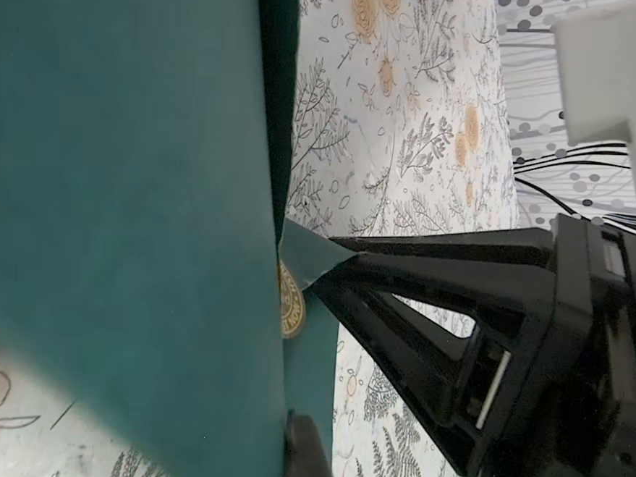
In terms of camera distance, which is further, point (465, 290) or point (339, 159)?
point (339, 159)

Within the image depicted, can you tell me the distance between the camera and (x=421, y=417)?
17.0 cm

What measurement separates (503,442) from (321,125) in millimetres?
133

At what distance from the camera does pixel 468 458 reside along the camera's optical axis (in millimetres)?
159

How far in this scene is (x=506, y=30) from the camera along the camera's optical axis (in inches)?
22.54

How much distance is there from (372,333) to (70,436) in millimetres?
98

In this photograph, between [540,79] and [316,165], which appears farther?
[540,79]

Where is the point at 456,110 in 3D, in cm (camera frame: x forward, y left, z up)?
(40.1, -11.1, 10.0)

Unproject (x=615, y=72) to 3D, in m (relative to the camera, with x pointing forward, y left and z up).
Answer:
(0.118, -0.070, 0.037)

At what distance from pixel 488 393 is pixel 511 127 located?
0.535 m

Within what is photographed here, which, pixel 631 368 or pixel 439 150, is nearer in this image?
pixel 631 368

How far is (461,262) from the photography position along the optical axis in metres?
0.163

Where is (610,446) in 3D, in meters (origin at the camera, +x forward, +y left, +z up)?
(0.119, -0.062, -0.041)

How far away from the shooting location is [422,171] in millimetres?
337

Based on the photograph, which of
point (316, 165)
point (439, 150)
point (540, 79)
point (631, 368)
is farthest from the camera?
point (540, 79)

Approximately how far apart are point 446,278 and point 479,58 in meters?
0.362

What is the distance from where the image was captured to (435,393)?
0.171 metres

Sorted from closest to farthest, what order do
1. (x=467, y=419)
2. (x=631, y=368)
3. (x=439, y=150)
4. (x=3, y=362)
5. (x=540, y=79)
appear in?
(x=3, y=362) < (x=631, y=368) < (x=467, y=419) < (x=439, y=150) < (x=540, y=79)

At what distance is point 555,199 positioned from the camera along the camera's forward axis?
2.107ft

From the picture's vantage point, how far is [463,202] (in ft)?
1.379

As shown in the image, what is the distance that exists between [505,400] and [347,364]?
114 mm

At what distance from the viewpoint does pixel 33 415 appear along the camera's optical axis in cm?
11.6

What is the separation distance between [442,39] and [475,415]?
11.32 inches
